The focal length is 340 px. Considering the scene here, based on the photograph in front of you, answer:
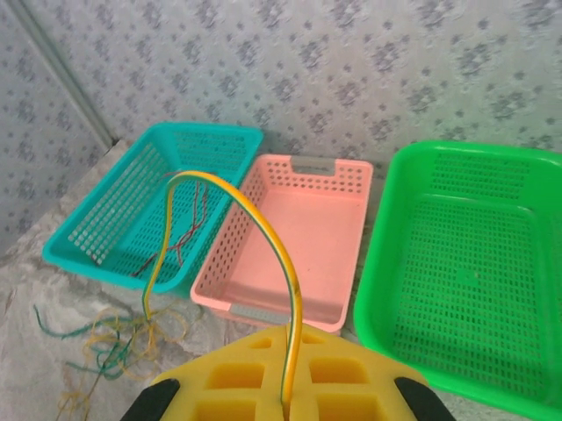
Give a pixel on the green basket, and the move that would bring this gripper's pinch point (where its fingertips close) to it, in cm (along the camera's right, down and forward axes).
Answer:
[465, 263], offset (27.1, 4.3, 41.2)

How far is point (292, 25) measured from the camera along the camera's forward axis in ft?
1.692

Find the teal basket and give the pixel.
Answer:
[96, 228]

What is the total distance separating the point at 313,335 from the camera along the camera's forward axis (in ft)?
0.272

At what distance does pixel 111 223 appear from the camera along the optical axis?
0.629 metres

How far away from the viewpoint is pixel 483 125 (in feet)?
1.699

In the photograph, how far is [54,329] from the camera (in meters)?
0.556

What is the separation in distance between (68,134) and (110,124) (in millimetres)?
104

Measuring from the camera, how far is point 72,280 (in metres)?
0.617

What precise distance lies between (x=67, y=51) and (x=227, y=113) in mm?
397

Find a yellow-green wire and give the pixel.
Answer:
(255,220)

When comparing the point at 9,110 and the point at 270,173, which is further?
the point at 9,110

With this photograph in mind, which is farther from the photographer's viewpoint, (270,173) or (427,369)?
(270,173)

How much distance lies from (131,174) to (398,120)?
503 millimetres

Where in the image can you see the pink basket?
[307, 228]

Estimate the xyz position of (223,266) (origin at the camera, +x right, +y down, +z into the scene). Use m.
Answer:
(-0.092, 0.087, 0.537)

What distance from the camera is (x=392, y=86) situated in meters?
0.526

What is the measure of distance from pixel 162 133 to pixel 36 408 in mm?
507

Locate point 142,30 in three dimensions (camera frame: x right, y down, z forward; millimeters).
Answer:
(-258, -335, 629)

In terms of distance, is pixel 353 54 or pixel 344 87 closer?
pixel 353 54

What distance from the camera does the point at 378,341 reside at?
1.229ft
